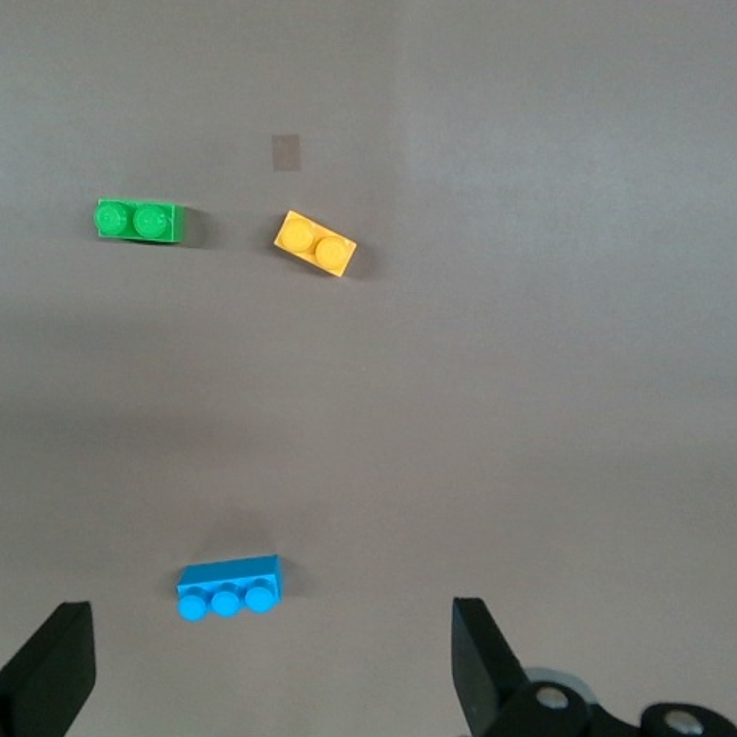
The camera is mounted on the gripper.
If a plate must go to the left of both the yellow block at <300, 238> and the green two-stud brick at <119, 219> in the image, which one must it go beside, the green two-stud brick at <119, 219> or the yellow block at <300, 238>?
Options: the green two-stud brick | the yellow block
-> the green two-stud brick
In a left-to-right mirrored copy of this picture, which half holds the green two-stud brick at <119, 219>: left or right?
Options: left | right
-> right
